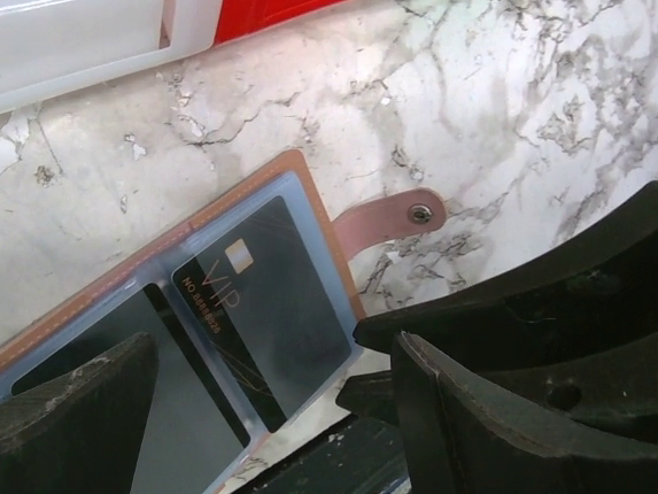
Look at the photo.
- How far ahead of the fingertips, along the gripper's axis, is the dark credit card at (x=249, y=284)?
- approximately 4.0 centimeters
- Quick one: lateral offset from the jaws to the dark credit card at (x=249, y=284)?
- left by 1.2 centimeters
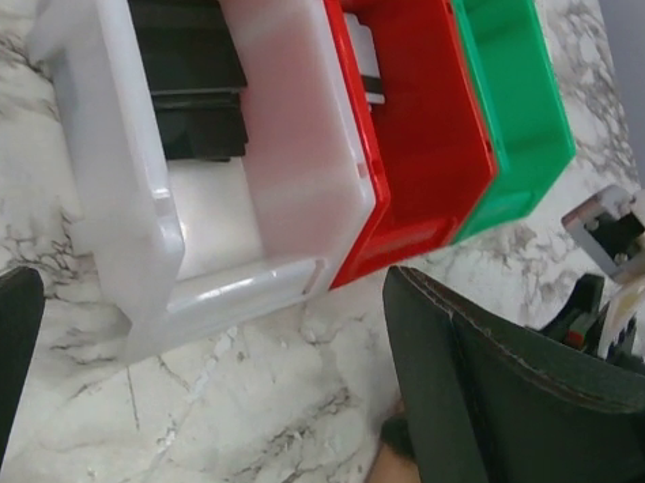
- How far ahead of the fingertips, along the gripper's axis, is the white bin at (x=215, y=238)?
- approximately 10.7 centimeters
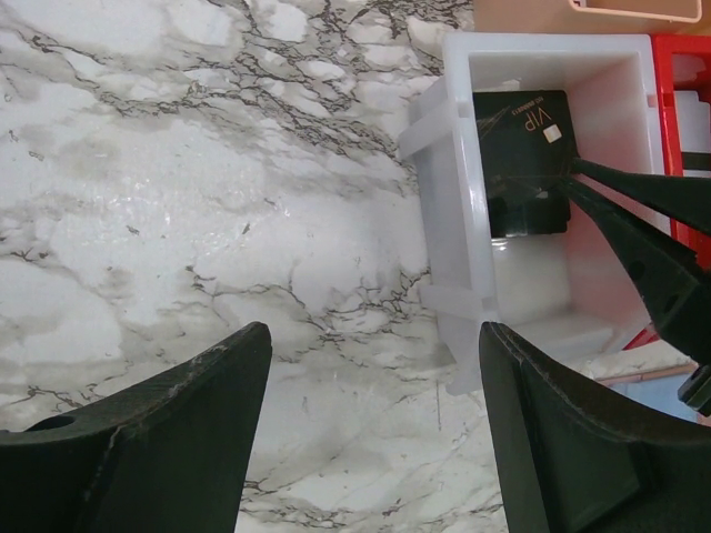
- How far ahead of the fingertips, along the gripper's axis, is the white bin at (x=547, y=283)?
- approximately 11.8 centimeters
